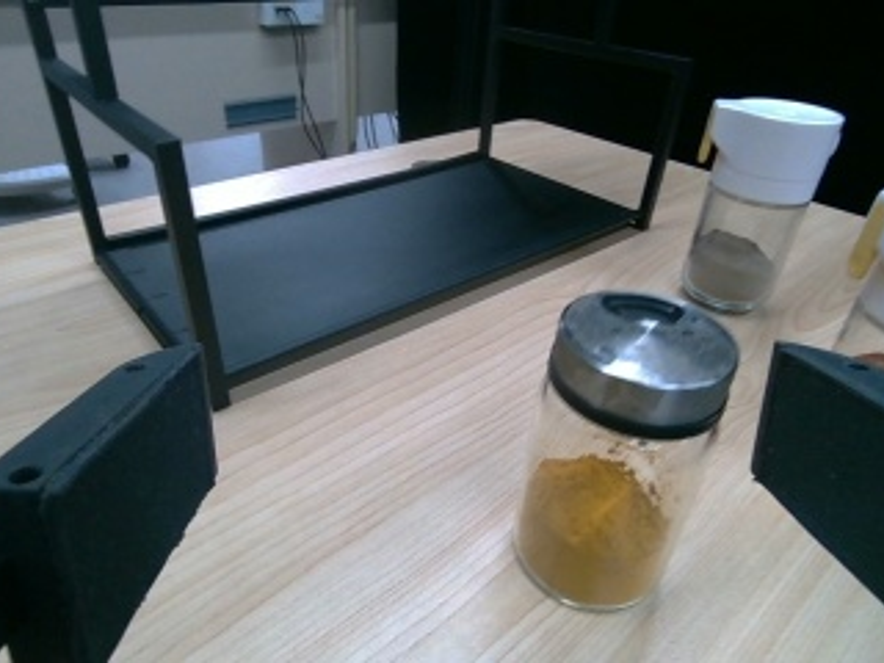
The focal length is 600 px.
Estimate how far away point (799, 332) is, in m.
0.427
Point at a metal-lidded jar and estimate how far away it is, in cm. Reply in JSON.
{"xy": [625, 448], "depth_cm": 19.9}
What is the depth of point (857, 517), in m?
0.078
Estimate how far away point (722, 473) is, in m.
0.309
